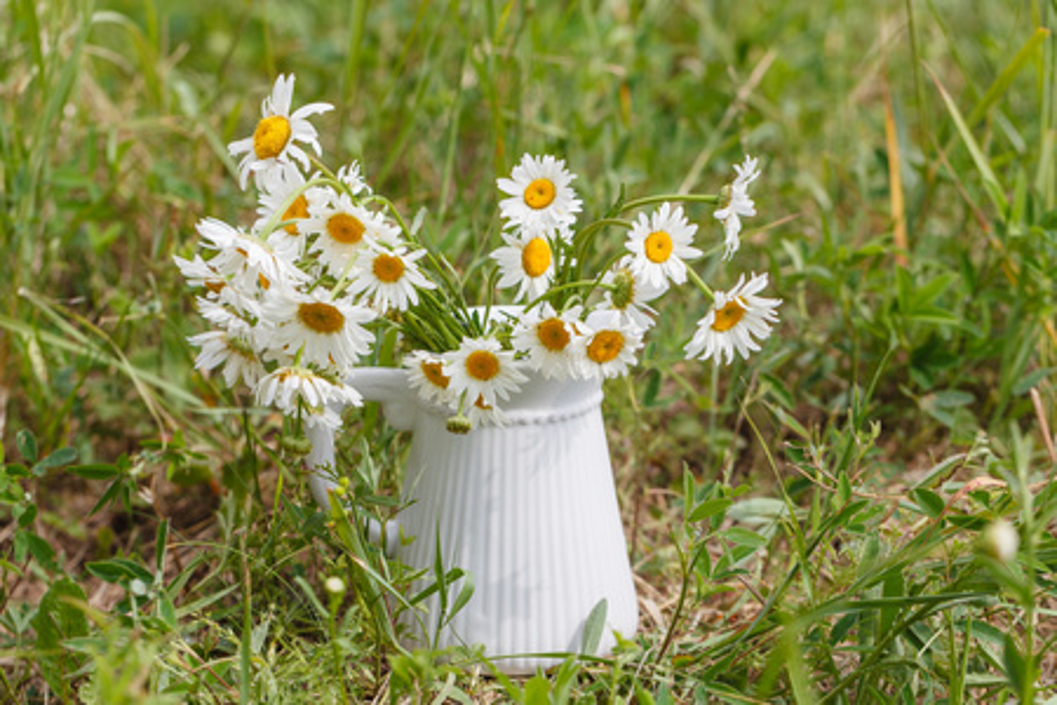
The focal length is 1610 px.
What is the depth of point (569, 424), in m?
0.89
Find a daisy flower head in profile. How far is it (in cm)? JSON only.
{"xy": [278, 132], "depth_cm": 82.5}
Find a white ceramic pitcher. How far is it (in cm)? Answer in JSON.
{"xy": [510, 518], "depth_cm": 89.1}
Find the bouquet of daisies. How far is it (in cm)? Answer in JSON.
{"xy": [416, 292], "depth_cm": 86.1}
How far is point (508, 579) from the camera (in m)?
0.89
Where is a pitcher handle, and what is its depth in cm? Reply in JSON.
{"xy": [372, 391], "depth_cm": 89.2}
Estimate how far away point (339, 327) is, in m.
0.81
